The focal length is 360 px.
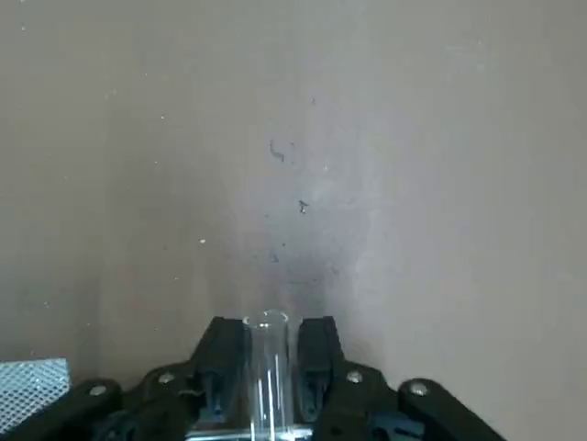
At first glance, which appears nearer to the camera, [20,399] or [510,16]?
[20,399]

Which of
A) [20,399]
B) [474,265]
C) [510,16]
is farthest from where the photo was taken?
[510,16]

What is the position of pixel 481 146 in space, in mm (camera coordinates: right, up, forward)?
(105, 44, 200)

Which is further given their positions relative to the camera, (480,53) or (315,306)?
(480,53)

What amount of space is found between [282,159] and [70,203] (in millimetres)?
122

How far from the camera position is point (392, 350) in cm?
18.3

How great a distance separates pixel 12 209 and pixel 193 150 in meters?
0.107

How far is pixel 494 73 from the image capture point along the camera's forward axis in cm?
20.7

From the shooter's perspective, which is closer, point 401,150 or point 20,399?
point 20,399

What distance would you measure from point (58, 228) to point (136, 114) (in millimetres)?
78

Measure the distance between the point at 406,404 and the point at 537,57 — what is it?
0.220 metres

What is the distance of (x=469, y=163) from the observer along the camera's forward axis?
0.198m

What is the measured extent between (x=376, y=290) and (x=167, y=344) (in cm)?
11.4

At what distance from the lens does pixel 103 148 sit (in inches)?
8.00

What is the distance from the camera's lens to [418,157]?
0.199 m

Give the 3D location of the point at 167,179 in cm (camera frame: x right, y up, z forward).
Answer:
(-7.3, 2.5, 20.0)

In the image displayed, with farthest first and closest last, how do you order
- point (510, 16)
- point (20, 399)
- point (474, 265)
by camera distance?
point (510, 16), point (474, 265), point (20, 399)

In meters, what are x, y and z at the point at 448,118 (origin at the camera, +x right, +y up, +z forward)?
(0.087, 0.061, 0.203)

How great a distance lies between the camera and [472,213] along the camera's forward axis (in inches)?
7.62

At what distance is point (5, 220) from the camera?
0.198 metres

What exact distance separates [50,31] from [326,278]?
0.224 meters

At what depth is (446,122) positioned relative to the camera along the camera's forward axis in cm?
20.2

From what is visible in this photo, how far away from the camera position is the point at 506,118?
0.202 m
